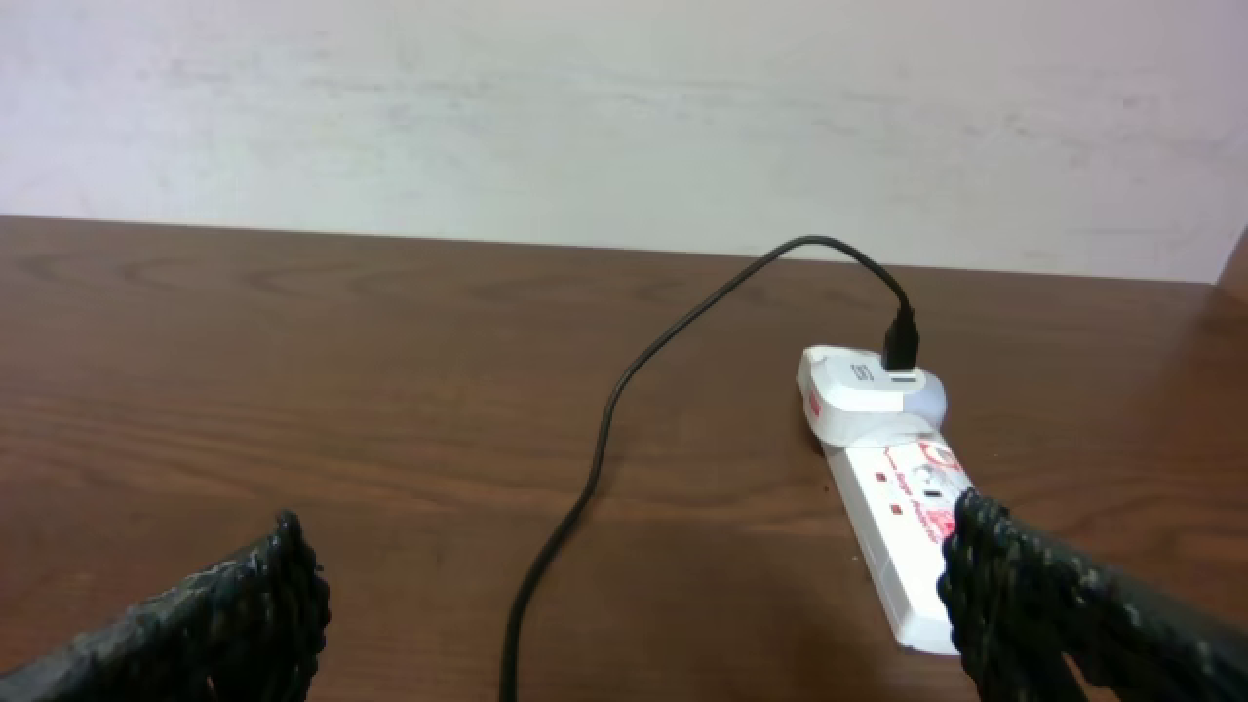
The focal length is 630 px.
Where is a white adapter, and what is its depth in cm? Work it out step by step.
Position in the image: (872, 408)
Opposite edges: (850, 514), (962, 469)
Size in pixels = √((962 − 850)² + (514 − 469)²) = 121 px
Actual size ≈ 6.5 cm
Distance from the camera = focal length × actual size ÷ size in pixels = 630 × 6.5 ÷ 121 = 33.8 cm
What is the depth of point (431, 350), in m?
0.451
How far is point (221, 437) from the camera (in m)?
0.362
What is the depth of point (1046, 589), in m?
0.077
